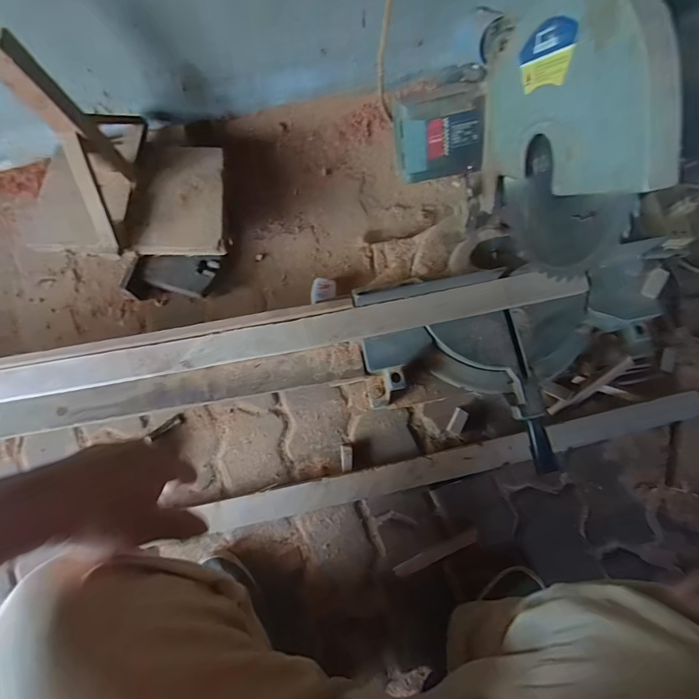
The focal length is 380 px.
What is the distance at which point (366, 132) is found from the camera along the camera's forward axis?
0.755 m

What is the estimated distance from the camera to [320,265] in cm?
71.4

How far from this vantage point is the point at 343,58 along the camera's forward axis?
66.0cm

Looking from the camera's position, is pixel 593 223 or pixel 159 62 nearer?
pixel 593 223

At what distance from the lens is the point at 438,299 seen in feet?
1.834

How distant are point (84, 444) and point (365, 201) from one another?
0.660 metres

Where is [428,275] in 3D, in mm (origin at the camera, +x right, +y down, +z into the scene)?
(119, -111, 582)

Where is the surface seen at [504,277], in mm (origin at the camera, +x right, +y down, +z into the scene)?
(228, -106, 565)

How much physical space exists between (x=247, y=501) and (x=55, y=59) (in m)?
0.723

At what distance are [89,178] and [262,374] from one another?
383mm

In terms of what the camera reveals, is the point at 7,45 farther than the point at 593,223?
Yes

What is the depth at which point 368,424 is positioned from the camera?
0.660 metres

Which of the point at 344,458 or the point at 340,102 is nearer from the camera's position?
the point at 344,458

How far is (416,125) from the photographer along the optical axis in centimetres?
48.9

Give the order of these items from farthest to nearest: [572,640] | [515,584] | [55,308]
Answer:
[55,308], [515,584], [572,640]

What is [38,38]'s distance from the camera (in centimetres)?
53.9

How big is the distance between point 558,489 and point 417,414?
0.255m

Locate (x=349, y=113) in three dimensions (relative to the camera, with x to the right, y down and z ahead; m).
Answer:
(0.000, -0.461, 0.751)

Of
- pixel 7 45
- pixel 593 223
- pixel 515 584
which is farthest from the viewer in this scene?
pixel 515 584

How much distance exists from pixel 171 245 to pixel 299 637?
0.651 m

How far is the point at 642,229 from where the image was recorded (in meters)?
0.669

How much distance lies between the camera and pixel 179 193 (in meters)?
0.651

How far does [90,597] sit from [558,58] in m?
0.560
